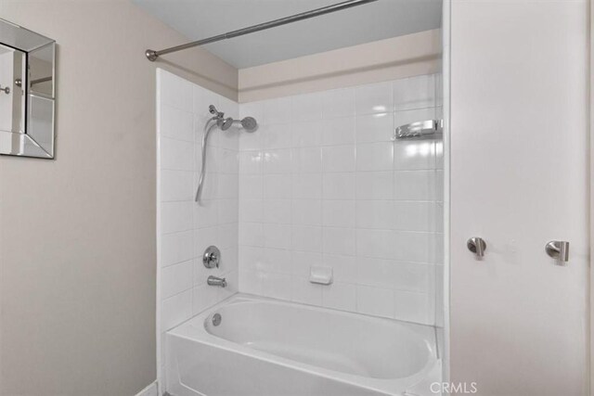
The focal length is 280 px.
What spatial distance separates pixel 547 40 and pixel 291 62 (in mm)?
1579

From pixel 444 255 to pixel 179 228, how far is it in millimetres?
1443

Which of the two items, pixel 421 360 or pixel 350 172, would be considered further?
pixel 350 172

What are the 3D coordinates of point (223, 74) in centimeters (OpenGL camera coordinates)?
(-56, 94, -212)

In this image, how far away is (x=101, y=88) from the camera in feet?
4.36

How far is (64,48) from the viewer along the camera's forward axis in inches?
46.7

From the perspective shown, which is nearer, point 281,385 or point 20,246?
point 20,246

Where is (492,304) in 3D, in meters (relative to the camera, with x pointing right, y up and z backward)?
(0.67, -0.36, -0.95)

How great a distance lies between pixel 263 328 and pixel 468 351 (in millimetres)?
1461

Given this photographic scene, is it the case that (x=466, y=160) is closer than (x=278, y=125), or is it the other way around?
(x=466, y=160)

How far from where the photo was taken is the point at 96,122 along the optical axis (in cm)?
131

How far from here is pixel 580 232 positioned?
0.85m

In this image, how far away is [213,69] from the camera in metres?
2.02

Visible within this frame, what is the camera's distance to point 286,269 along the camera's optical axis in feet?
6.98

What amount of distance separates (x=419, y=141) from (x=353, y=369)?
4.98 ft

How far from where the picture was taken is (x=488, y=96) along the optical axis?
936mm

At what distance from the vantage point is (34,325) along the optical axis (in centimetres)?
111

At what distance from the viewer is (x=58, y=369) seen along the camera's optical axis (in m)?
1.18

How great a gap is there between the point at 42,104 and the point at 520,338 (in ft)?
6.34

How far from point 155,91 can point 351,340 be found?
1.97 meters

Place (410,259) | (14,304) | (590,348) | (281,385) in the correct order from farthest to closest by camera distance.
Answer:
1. (410,259)
2. (281,385)
3. (14,304)
4. (590,348)

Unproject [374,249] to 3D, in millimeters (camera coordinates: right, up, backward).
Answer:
(520, -349, -1866)

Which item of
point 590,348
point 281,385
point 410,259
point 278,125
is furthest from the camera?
point 278,125
